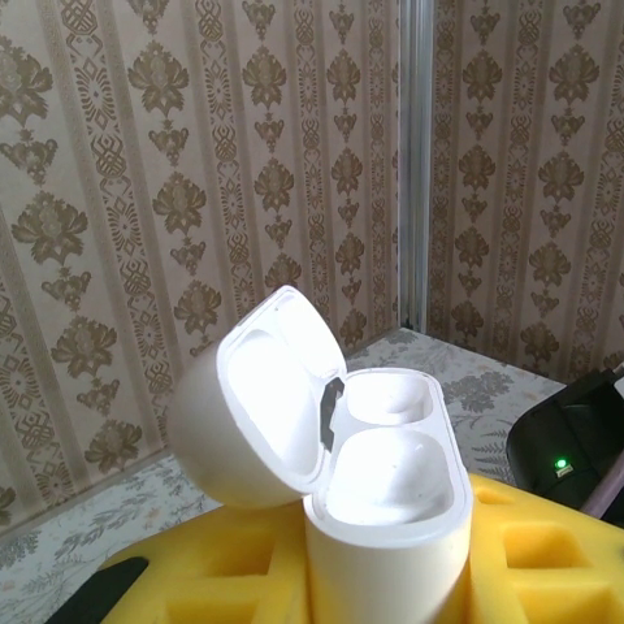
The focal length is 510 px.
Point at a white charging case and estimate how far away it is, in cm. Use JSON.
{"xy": [373, 467], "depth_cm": 7.2}
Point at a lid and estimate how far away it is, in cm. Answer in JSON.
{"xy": [248, 423], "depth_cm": 5.3}
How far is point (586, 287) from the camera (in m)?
0.760
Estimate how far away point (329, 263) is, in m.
0.819
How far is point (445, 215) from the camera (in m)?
0.892
